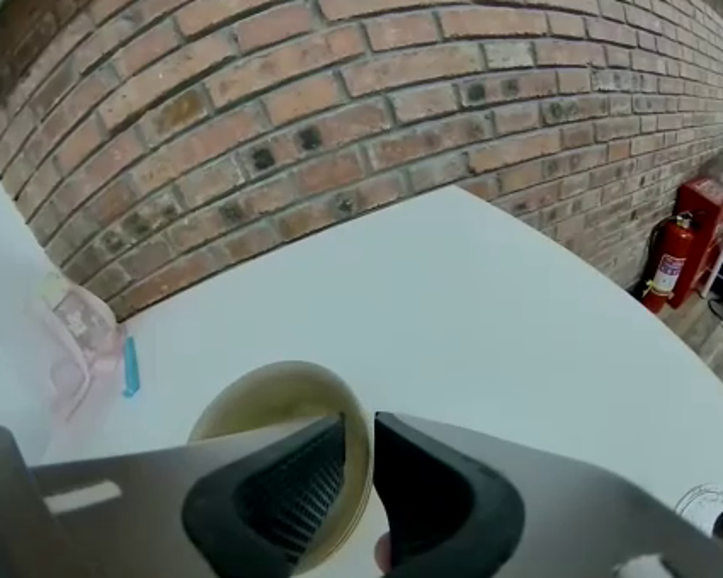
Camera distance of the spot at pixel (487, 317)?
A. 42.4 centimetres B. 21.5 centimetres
B
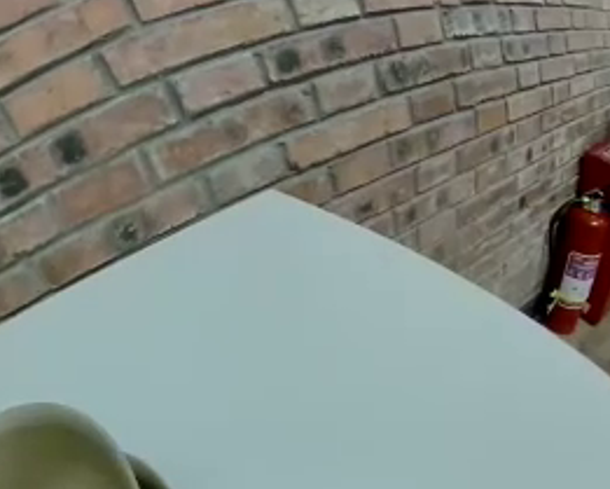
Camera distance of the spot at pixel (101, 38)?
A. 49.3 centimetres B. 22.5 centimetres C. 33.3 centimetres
C
